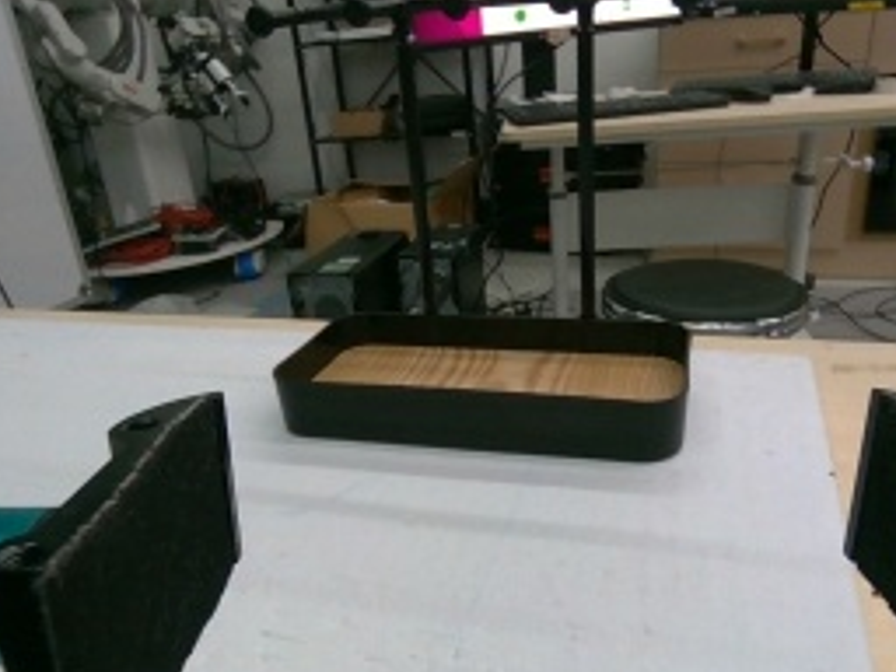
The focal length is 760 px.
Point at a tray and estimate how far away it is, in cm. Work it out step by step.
Location: (439, 404)
Edge pixels: (274, 377), (687, 393)
Size in pixels = √((687 − 274)² + (393 − 377)²) = 413 px
Actual size ≈ 19.8 cm
Depth = focal length × actual size / size in pixels = 760 × 19.8 / 413 = 36.4 cm
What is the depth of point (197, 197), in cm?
316.4
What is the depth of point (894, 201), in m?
2.285
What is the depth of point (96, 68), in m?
2.531
